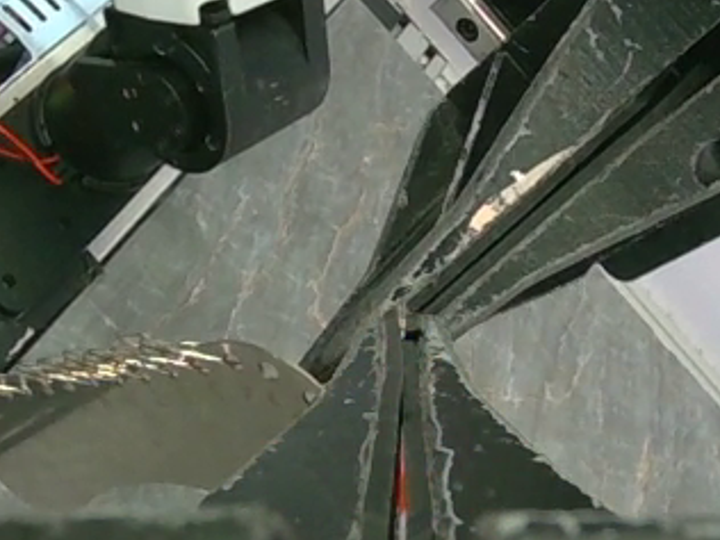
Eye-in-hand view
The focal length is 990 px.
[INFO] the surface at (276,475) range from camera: 9 cm
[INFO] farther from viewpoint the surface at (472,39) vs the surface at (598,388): the surface at (598,388)
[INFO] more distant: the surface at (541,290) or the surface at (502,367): the surface at (502,367)
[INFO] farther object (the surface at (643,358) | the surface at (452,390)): the surface at (643,358)
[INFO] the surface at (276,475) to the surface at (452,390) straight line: 3 cm
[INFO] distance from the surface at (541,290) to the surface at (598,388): 52 cm
